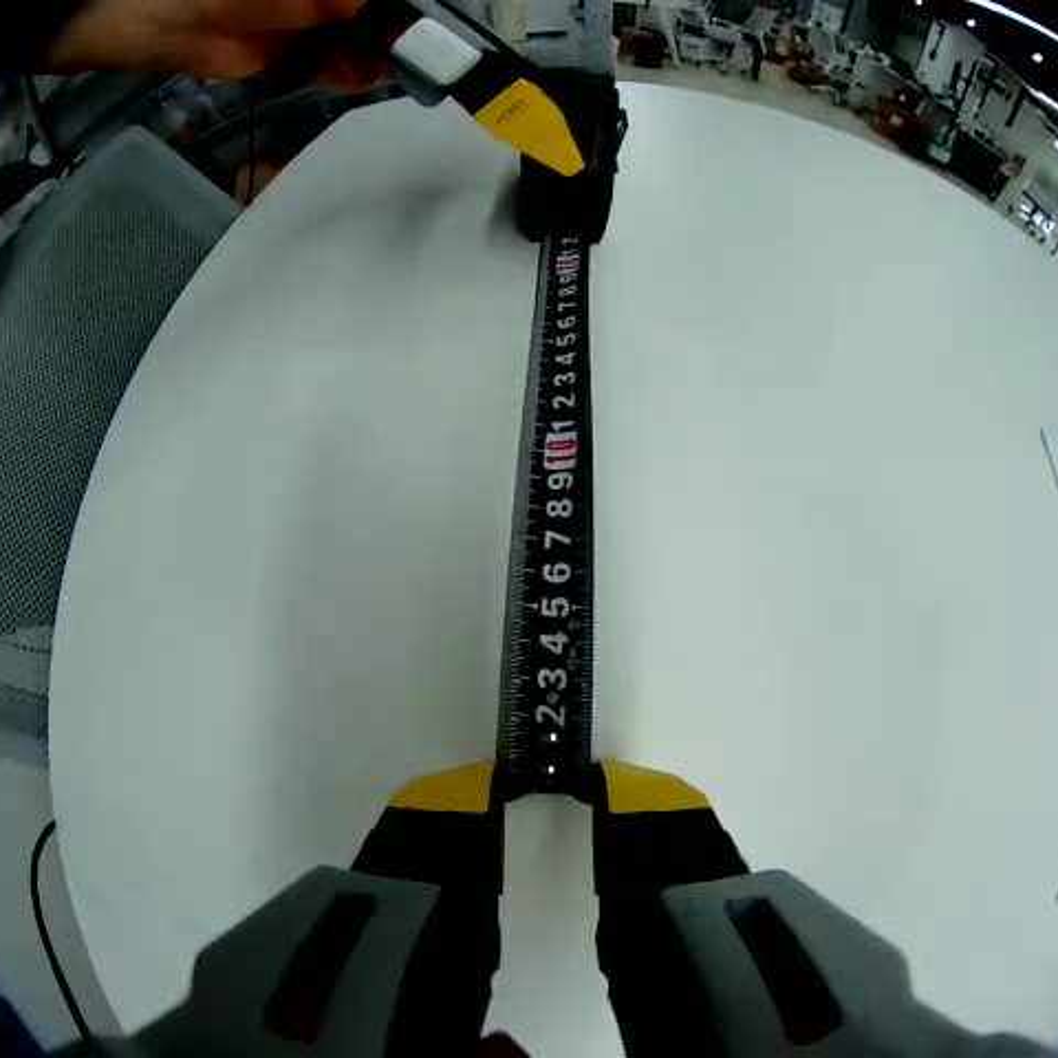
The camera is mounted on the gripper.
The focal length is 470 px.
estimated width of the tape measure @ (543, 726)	2.3 centimetres
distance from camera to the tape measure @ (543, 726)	11.5 centimetres
